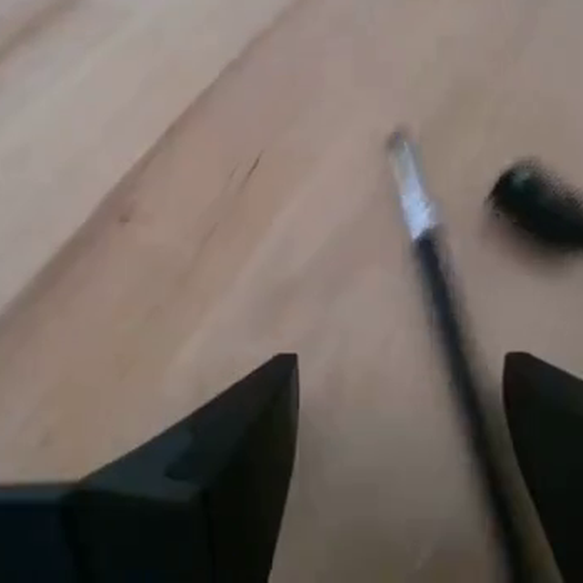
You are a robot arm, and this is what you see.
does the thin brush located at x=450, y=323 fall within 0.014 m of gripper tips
No.
